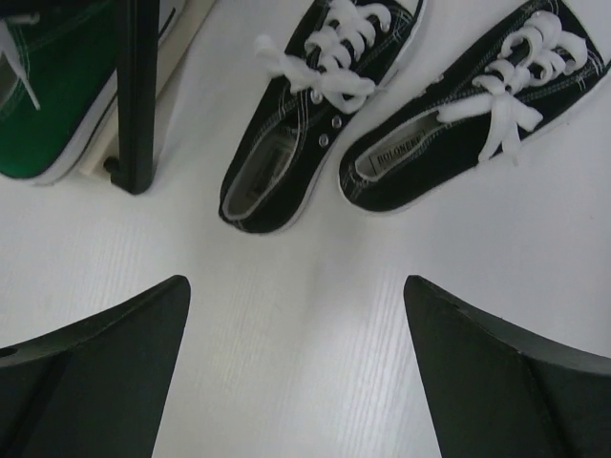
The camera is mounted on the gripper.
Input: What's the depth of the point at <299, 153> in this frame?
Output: 24.7 centimeters.
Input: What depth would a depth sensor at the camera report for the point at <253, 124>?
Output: 26.0 centimeters.
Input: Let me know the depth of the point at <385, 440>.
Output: 29.3 centimeters.
